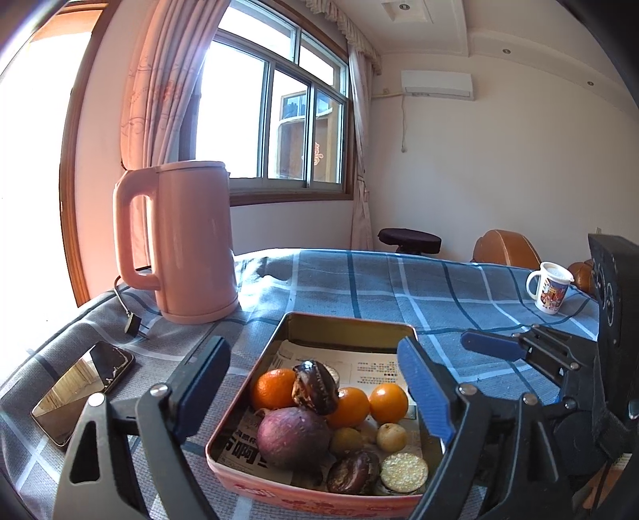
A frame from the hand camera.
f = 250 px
So how far away from us is the spot at x=219, y=88 in this picture? Use mm.
988 mm.
So how far away from us is the tin at x=348, y=326 in this picture? Use mm.
277 mm.
So how far away from us is the spot at x=155, y=264 in this picture? Use mm.
296 mm.
So how far away from us is the spot at x=465, y=240 in this picture? Use mm.
2194 mm.
